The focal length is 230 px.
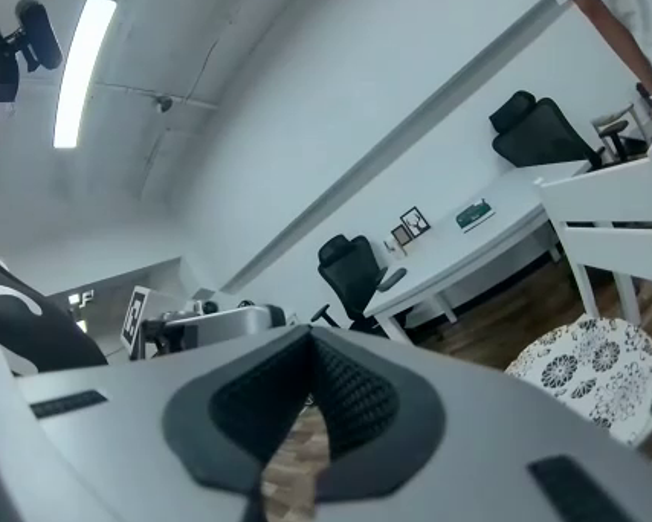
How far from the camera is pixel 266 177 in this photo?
193.2 centimetres

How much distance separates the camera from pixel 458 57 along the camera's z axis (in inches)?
40.12

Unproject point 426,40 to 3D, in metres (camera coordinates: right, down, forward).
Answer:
(0.706, -1.462, 1.050)

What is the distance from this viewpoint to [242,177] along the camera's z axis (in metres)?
2.055

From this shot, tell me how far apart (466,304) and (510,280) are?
371 millimetres

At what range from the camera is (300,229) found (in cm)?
203.8

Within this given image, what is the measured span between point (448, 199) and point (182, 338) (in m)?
1.674

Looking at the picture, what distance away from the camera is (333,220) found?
188.4cm

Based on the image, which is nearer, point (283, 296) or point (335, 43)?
point (335, 43)

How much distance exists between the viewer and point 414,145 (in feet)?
4.689

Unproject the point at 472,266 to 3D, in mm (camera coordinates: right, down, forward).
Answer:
(481, 32, 695)

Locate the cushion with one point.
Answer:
(594, 373)

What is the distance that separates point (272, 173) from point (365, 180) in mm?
826

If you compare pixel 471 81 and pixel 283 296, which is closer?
pixel 471 81

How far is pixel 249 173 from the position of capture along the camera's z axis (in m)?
1.997

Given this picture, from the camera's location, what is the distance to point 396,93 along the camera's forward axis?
1274 millimetres

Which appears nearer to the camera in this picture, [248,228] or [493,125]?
[493,125]

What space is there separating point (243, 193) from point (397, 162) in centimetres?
145.6
